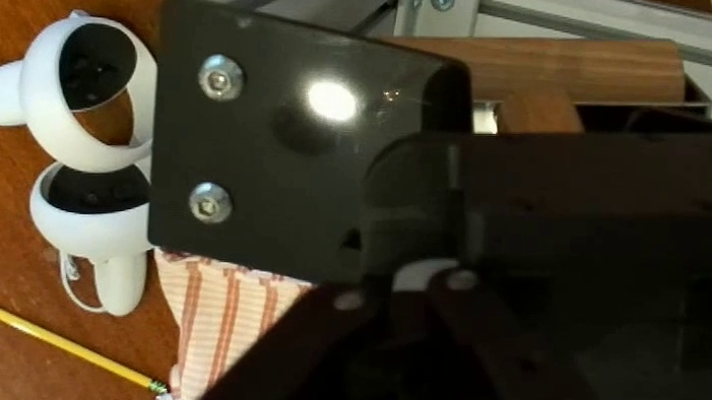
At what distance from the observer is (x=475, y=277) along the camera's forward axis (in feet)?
0.415

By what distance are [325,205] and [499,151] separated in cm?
8.6

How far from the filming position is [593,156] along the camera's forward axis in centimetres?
14.5

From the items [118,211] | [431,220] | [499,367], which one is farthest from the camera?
[118,211]

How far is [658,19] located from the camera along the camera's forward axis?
1.293ft

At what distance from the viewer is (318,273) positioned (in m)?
0.237

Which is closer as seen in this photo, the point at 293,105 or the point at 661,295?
the point at 661,295

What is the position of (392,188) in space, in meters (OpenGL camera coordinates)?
(0.009, 0.003, -0.176)

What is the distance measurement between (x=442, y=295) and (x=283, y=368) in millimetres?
30

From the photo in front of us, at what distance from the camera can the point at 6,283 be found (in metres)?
0.614

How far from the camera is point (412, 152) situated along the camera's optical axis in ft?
0.564

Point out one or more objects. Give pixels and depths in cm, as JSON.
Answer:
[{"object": "wooden handle", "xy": [539, 111], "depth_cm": 19.1}, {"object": "black plate", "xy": [277, 129], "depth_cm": 22.1}]

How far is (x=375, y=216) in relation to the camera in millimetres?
179

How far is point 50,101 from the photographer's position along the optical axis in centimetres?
43.9

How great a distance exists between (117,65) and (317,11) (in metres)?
0.306

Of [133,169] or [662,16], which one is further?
[133,169]

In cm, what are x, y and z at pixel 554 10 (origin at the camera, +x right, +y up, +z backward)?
(11.1, 10.7, -40.5)

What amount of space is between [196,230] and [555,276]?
5.51 inches
